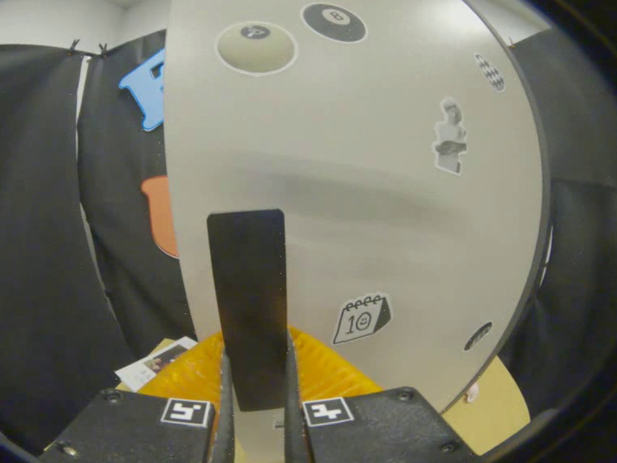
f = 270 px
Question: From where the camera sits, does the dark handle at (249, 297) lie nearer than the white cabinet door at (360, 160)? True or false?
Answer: True.

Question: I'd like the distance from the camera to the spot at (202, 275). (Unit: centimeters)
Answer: Roughly 13.9cm.

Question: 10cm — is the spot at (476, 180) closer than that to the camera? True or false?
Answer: False.

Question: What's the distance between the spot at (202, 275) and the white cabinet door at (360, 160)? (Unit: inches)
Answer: Roughly 4.6in.

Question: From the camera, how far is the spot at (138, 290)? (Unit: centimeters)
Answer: Roughly 70.7cm.

